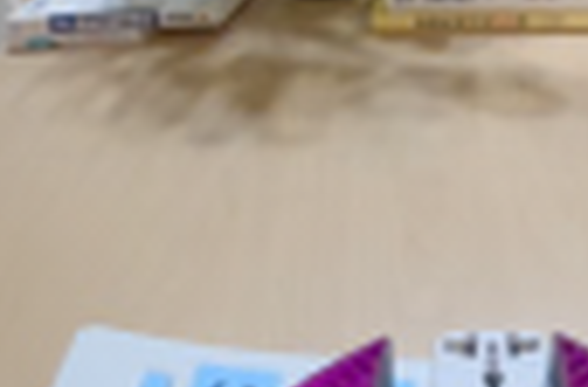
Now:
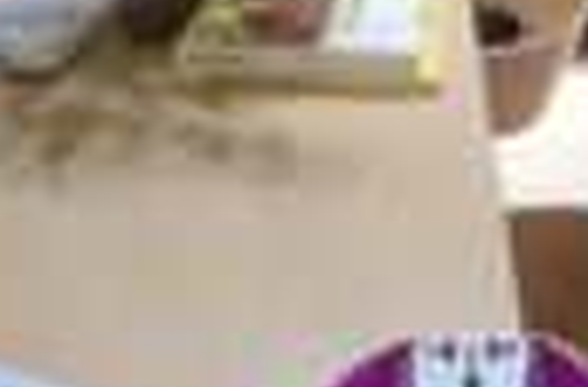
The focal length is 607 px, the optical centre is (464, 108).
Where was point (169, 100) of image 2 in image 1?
[378, 45]
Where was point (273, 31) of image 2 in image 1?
out of view
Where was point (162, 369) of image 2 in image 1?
[501, 321]
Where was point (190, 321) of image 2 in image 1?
[514, 262]
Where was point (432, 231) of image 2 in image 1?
out of view
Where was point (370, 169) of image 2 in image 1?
out of view
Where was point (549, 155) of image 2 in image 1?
out of view
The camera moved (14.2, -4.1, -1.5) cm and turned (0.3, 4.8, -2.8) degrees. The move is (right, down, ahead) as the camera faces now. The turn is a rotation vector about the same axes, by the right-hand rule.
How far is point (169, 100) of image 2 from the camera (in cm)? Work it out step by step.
In image 1: (378, 45)
Lens distortion: too large to triangulate
Depth ≈ 44.8 cm
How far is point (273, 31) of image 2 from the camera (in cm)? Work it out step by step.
In image 1: out of view, so can't triangulate
Depth ≈ 47.6 cm
